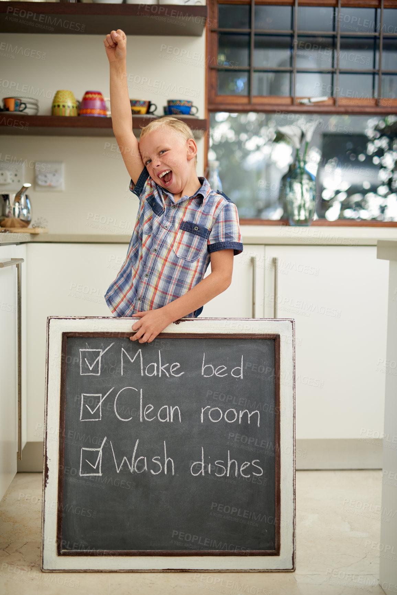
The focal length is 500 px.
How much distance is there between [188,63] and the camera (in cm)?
223

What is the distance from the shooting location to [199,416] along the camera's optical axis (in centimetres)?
125

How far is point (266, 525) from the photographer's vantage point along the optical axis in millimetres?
1236

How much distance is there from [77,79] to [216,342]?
1.57m

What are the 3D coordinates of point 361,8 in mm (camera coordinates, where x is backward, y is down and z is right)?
(-2357, -1371, 772)

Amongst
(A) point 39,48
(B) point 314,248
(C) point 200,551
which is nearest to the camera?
(C) point 200,551

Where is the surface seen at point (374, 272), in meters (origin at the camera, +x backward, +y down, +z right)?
(-1.85, -0.09, 0.66)

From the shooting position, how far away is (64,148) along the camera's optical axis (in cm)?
225

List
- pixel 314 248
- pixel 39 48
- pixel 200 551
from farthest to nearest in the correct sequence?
1. pixel 39 48
2. pixel 314 248
3. pixel 200 551

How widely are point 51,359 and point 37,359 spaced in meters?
0.59

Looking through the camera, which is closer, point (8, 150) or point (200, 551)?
point (200, 551)

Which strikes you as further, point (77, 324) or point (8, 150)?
point (8, 150)

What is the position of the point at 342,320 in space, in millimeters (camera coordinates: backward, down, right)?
(-1855, 85, 537)

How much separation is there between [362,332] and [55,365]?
1.15m

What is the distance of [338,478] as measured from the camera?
74.7 inches

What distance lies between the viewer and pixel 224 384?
1.26 metres

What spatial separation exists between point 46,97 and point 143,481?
5.76 feet

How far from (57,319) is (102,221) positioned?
109 cm

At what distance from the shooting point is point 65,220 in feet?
7.45

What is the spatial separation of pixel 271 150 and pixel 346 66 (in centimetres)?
53

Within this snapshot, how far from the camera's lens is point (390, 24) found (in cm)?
237

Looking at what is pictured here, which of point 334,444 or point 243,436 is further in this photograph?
point 334,444

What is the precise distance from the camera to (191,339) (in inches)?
49.3
